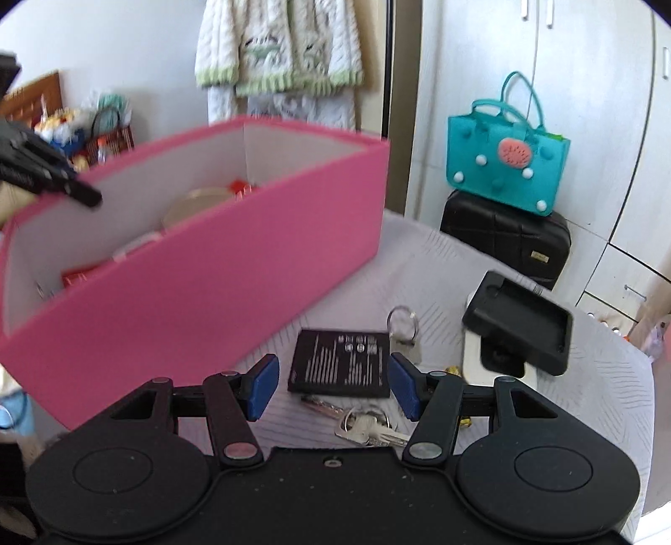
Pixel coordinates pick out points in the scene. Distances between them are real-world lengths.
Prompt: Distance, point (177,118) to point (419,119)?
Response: 111.5 cm

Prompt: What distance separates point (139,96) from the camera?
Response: 100.3 cm

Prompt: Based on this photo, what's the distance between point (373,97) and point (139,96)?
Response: 103.6 cm

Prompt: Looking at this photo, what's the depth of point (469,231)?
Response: 73.6 cm

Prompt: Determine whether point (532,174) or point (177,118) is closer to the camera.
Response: Point (532,174)

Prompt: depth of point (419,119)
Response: 86.9 cm

